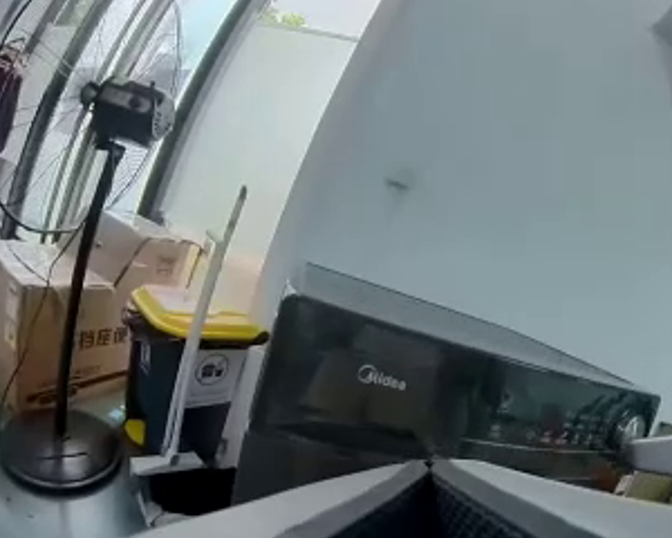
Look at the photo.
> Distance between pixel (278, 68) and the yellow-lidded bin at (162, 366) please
~157.9 cm
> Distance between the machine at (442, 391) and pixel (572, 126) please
~126.6 cm
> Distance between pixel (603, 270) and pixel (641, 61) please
~96.7 cm
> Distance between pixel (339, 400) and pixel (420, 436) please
~9.3 cm
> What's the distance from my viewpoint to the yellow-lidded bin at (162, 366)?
~103.3 cm
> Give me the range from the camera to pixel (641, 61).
~95.1 cm
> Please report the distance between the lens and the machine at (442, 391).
~31.1 cm
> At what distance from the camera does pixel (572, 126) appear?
~104.2 cm
